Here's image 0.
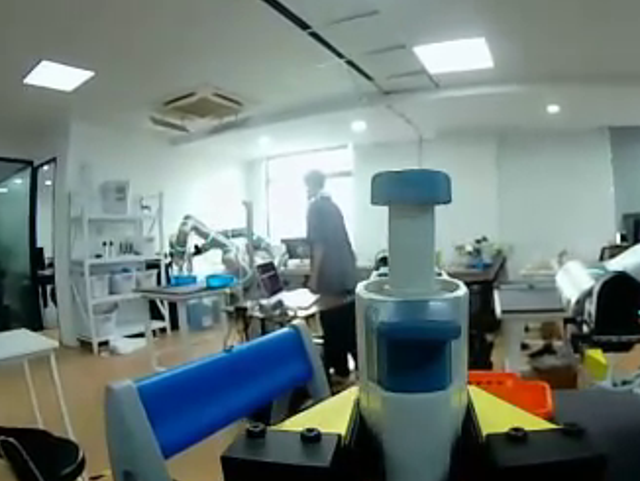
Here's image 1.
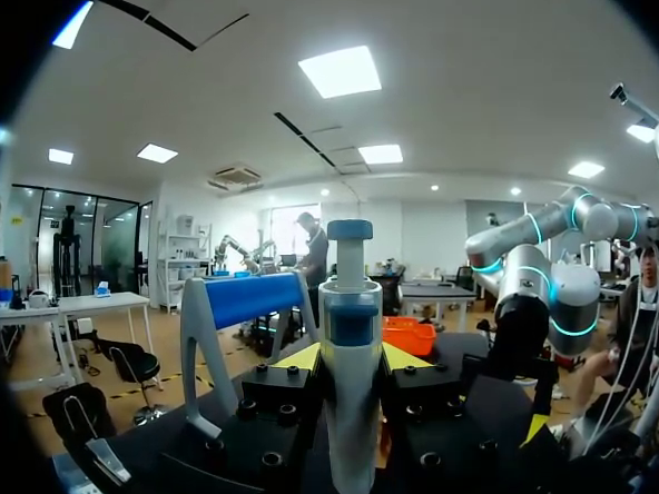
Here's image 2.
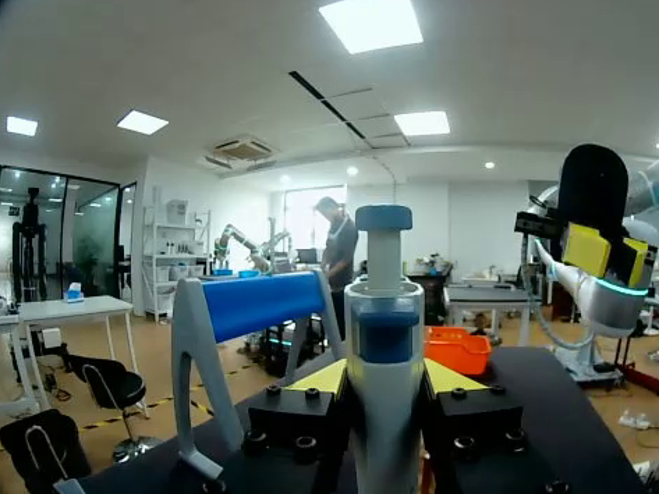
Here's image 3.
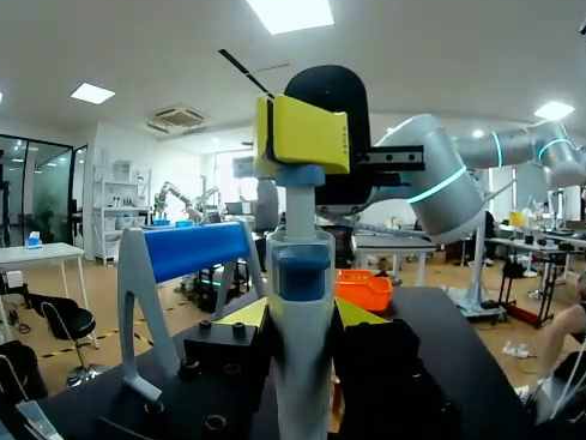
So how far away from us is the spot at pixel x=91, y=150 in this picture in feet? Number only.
11.5
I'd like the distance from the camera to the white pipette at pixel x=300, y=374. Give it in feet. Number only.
0.3
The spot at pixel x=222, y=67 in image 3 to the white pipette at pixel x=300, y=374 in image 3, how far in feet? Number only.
10.1
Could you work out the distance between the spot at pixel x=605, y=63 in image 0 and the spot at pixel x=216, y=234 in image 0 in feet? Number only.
11.9
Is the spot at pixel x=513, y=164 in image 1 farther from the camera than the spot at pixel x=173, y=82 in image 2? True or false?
true
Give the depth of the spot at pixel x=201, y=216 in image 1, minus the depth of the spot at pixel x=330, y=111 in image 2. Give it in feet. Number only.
5.4
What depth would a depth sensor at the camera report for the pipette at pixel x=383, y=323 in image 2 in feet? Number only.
0.3
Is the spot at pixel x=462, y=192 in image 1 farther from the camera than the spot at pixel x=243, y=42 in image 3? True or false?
true
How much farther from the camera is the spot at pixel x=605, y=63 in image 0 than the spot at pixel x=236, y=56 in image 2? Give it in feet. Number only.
2.7
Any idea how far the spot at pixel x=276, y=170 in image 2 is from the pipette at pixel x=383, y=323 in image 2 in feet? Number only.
17.1
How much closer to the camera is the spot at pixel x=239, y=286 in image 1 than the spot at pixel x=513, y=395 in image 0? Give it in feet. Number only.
1.3
